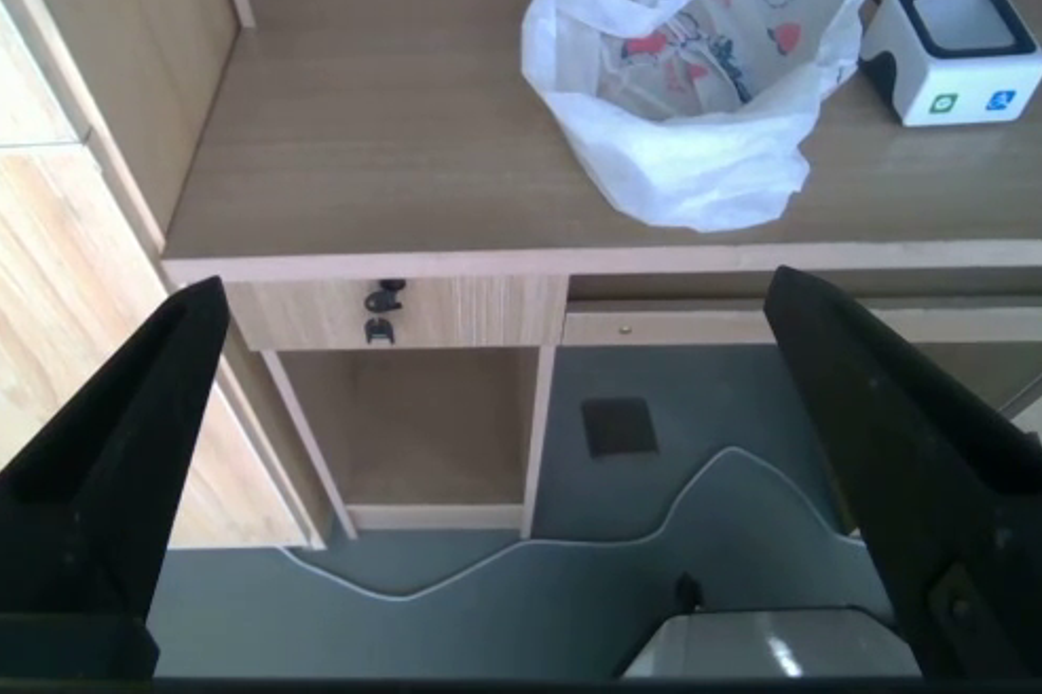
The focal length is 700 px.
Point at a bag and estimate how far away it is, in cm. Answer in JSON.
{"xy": [694, 28], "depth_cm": 65.3}
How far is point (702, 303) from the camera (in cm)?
59.9
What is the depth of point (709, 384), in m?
1.216
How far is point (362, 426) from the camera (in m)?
1.058
